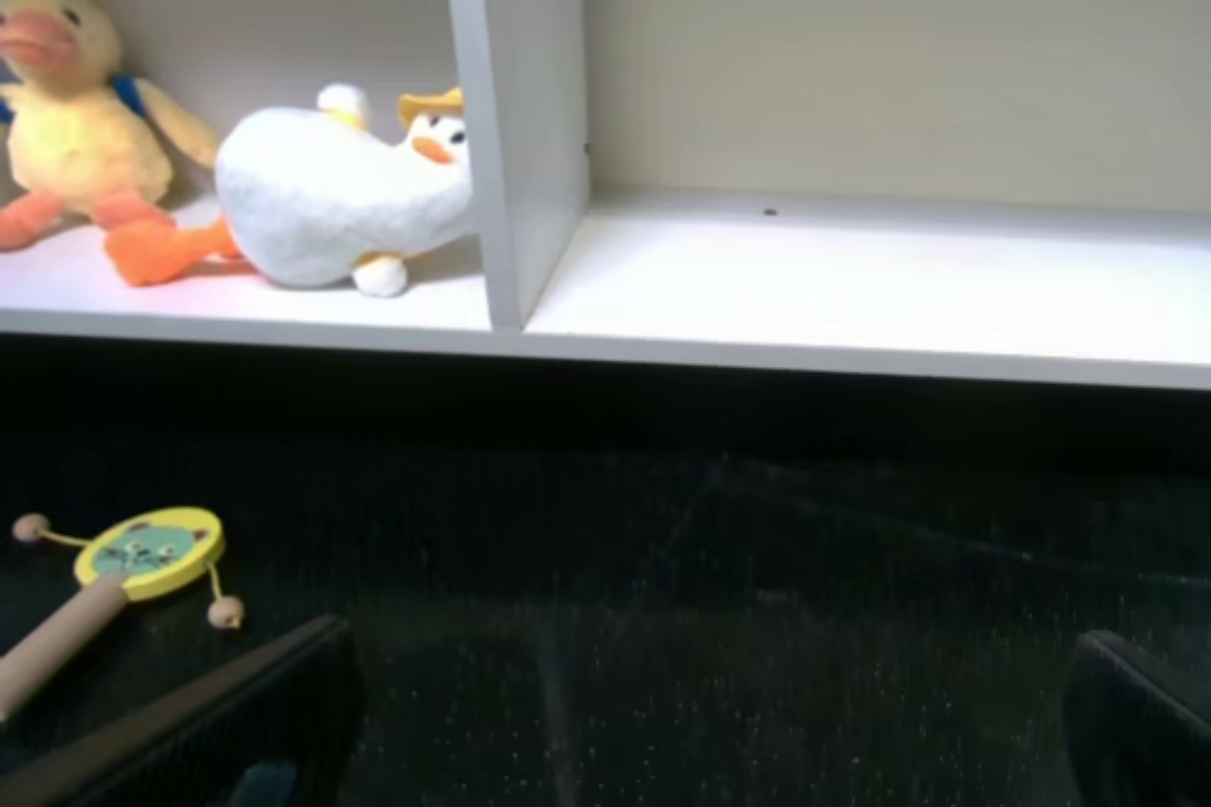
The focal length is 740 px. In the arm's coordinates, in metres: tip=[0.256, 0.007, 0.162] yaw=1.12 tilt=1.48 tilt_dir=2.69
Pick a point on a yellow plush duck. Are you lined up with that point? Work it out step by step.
Yellow plush duck: pixel (93, 167)
Going straight down, the gripper lands: below the image
Error right in the image ~ -0.315 m
Error up in the image ~ 0.297 m
Image right, in the arm's axes = (cos(yaw), sin(yaw)) = (cos(1.12), sin(1.12)) = (0.436, 0.900)
Image up, in the arm's axes = (-sin(yaw), cos(yaw)) = (-0.900, 0.436)
Move = error right * image right + error up * image up = -0.315 * (0.436, 0.900) + 0.297 * (-0.900, 0.436) = (-0.405, -0.154) m
Goal = tip + move = (0.256, 0.007) + (-0.405, -0.154) = (-0.149, -0.147) m
Distance to move = sqrt((-0.405)**2 + (-0.154)**2) = 0.433 m
Lined up (within 0.02 m)? 0.433 >= 0.02, so no
